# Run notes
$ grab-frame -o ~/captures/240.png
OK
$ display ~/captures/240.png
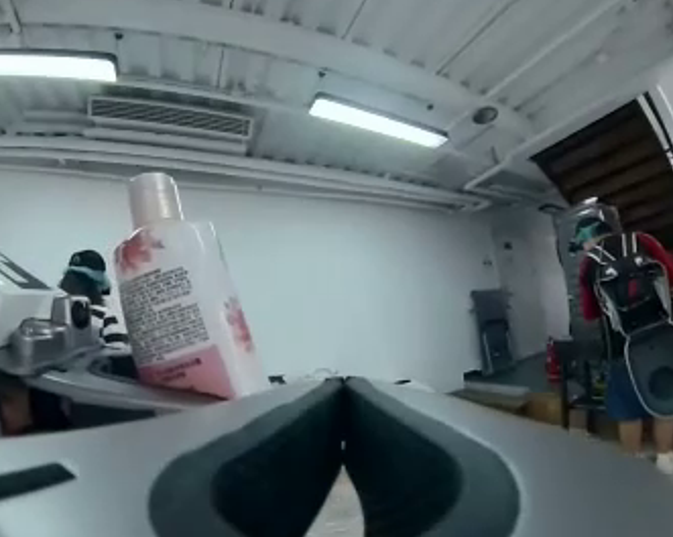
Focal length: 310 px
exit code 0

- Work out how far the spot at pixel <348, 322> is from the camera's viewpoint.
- The depth is 3.34 meters.
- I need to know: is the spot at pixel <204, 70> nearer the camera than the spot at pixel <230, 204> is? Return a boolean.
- true
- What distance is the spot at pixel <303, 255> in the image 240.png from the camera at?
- 3.26 meters, roughly.
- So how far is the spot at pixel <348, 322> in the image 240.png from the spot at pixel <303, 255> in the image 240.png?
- They're about 0.88 meters apart.
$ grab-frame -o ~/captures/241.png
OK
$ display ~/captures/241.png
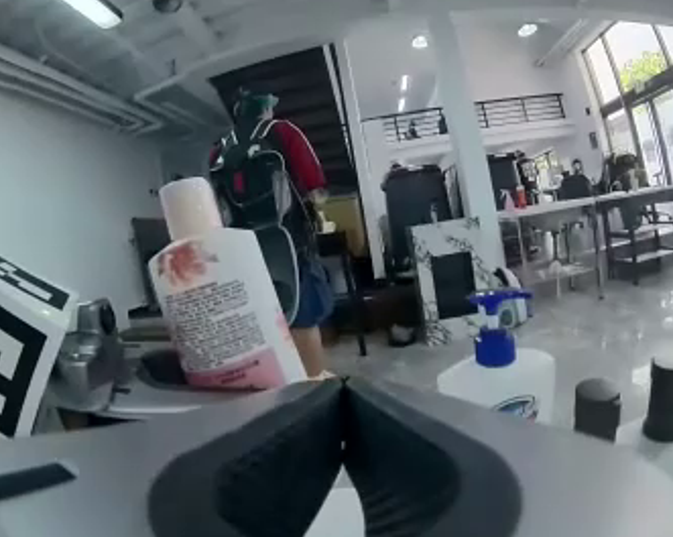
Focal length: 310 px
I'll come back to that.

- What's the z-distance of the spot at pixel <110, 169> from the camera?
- Around 3.10 meters.
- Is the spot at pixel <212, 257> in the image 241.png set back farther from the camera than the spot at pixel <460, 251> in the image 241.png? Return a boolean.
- false
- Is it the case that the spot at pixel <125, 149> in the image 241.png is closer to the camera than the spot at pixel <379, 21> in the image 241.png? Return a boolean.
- false
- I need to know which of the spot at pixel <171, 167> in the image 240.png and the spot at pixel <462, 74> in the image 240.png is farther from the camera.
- It's the spot at pixel <171, 167> in the image 240.png.
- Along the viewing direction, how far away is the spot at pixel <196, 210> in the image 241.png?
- I'd say 0.15 meters.
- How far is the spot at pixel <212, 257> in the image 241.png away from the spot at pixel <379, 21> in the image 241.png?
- Approximately 3.11 meters.
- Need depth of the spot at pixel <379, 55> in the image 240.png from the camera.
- Its depth is about 1.84 meters.
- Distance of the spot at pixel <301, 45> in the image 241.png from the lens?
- It's roughly 2.52 meters from the lens.
